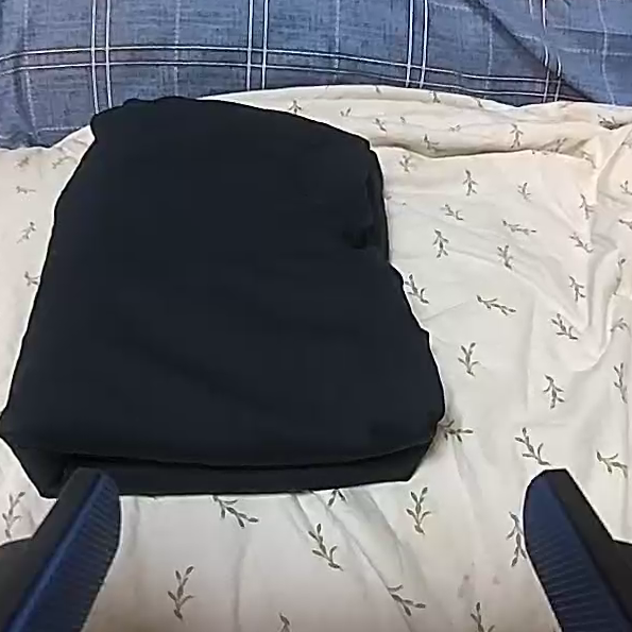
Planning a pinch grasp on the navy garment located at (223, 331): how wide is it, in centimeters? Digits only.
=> 21.5
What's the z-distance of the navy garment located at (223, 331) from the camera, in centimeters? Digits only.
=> 34.5
